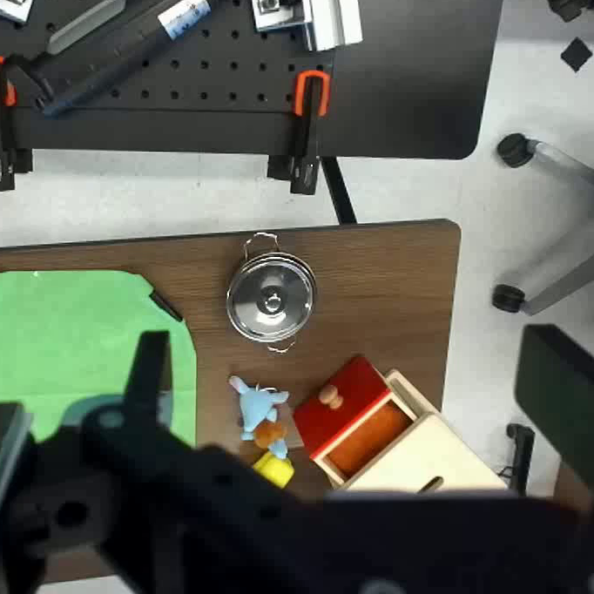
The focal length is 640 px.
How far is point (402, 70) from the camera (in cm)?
64.8
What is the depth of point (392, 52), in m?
0.641
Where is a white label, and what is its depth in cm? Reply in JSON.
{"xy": [191, 9], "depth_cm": 57.8}
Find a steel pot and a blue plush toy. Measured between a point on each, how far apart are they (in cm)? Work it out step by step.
Steel pot: pixel (272, 290), depth ≈ 67.1 cm
Blue plush toy: pixel (260, 399), depth ≈ 72.1 cm
Difference in the image plane ≈ 12.4 cm
Depth difference = 72.1 - 67.1 = 5.0 cm
Straight-line distance = sqrt(difference in the image plane^2 + depth difference^2) = sqrt(12.4^2 + 5.0^2) = 13.4 cm
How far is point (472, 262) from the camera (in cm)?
163.9
